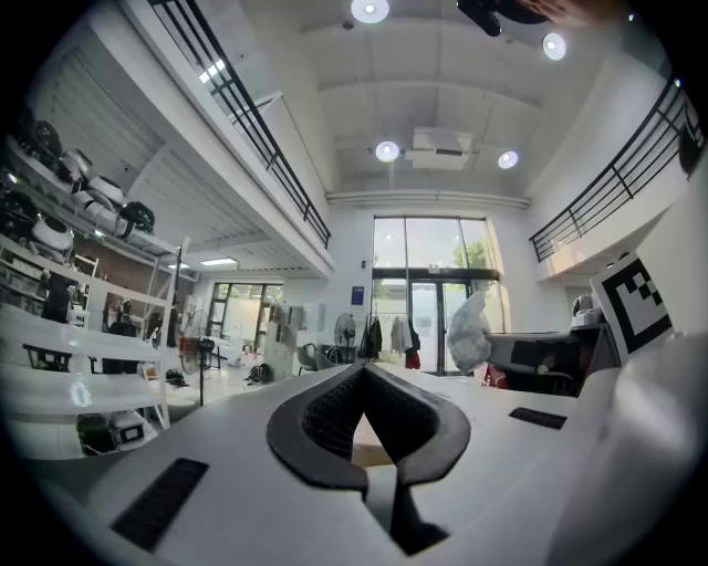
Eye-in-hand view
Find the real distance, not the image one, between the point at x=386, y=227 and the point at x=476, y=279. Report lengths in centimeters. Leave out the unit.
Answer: 296
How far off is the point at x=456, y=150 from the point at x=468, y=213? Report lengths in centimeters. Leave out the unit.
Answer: 213
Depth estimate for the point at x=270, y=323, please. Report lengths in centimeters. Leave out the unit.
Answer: 381
